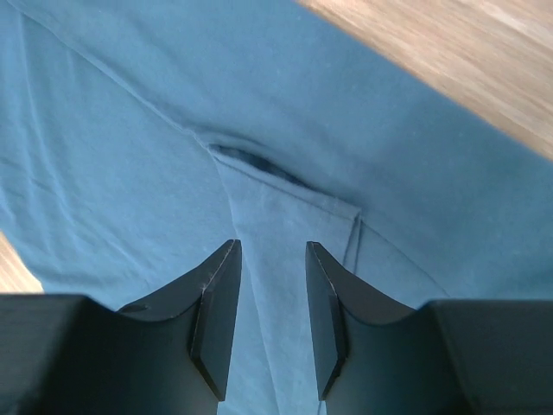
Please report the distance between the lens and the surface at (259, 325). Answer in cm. 25 cm
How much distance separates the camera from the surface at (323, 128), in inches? 8 in
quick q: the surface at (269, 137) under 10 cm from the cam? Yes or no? No
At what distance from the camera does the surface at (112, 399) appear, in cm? 4 cm
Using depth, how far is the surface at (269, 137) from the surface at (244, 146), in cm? 2 cm
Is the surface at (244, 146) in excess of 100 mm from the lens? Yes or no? Yes
